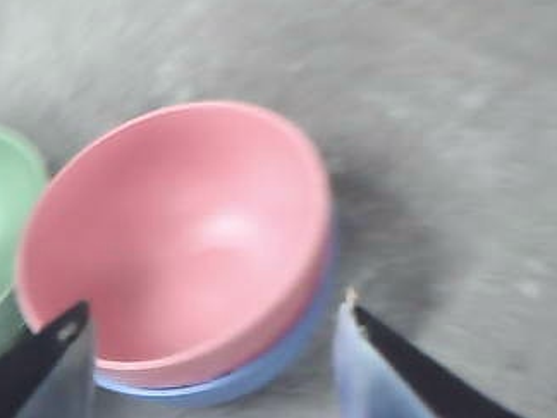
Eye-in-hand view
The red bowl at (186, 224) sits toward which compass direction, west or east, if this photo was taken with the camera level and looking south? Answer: east
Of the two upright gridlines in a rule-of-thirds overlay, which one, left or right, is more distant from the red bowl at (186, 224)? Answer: right
